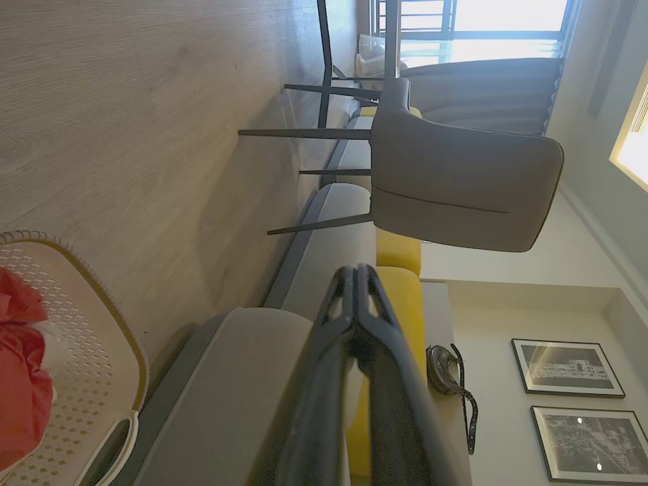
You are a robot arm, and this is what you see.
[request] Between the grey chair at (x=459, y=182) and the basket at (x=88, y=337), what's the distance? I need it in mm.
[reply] Straight-line distance, the grey chair at (x=459, y=182) to the basket at (x=88, y=337): 922 mm.
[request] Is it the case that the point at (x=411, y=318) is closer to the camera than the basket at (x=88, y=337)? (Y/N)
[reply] N
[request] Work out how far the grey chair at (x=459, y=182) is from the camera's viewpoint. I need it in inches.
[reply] Relative to the camera, the grey chair at (x=459, y=182) sits at a depth of 37.7 in.
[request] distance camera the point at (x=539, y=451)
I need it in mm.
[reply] The camera is separated from the point at (x=539, y=451) by 1973 mm.
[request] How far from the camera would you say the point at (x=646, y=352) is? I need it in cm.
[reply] The point at (x=646, y=352) has a depth from the camera of 215.7 cm.
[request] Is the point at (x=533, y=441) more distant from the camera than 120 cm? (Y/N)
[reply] Y
